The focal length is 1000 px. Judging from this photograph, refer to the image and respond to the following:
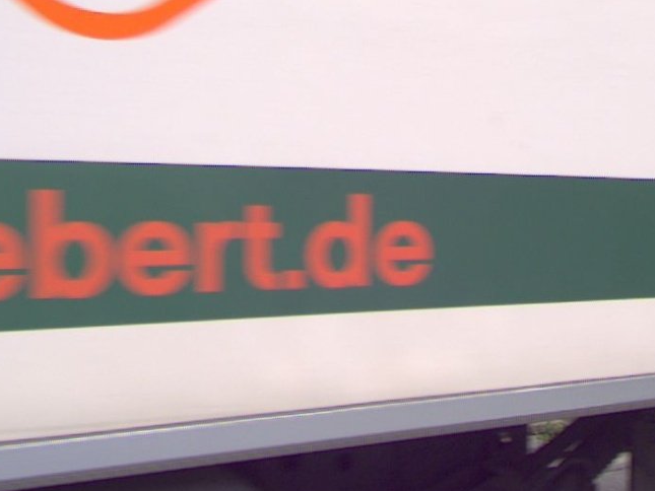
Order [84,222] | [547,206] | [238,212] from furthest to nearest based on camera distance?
[547,206] → [238,212] → [84,222]

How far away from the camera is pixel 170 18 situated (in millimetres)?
1960

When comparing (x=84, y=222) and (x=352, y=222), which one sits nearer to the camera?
(x=84, y=222)

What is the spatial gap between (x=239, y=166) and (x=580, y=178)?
895 mm

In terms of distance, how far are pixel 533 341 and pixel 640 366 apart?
363 millimetres

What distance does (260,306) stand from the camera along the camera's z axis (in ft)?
6.67

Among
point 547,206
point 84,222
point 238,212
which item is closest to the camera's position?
point 84,222

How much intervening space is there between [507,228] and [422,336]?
0.33m

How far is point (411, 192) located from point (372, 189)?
9 cm

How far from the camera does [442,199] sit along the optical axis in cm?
223

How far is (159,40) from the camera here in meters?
1.95

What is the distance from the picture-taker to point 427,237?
2221 millimetres

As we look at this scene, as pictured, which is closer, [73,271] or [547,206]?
[73,271]

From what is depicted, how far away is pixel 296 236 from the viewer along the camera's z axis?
208 centimetres

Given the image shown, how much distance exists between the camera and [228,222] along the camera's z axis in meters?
2.01

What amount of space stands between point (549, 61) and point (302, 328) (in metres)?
0.85

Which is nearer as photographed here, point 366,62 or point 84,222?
point 84,222

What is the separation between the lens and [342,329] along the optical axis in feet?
7.01

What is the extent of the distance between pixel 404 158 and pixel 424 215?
0.13m

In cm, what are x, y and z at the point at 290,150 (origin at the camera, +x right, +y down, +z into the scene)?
(-7, -19, 207)

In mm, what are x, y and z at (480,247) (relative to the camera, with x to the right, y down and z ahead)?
(352, 2, 2272)

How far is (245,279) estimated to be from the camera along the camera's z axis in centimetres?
203

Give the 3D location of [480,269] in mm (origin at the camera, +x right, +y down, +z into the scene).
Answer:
(356, 52, 2282)
